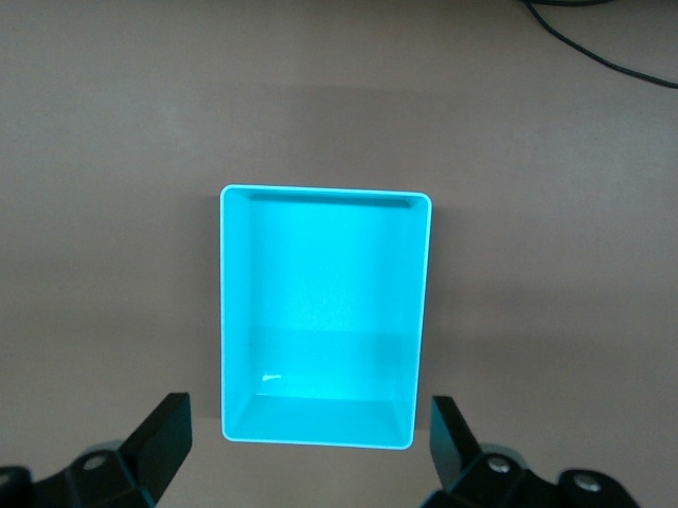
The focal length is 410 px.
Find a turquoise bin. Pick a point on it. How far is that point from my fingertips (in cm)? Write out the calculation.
Where the fingertips would meet: pixel (314, 404), depth ≈ 16.4 cm
Turquoise bin: pixel (323, 265), depth ≈ 55.9 cm
Forward = object depth - fingertip depth = 55.9 - 16.4 = 39.5 cm
Right of the fingertips ≈ -1.4 cm
Down from the fingertips ≈ -4.7 cm
Distance = sqrt(forward^2 + right^2 + down^2) = sqrt(39.5^2 + (-1.4)^2 + (-4.7)^2) = 39.8 cm
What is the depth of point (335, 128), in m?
0.536
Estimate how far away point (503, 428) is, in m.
0.588
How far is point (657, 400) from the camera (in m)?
0.576
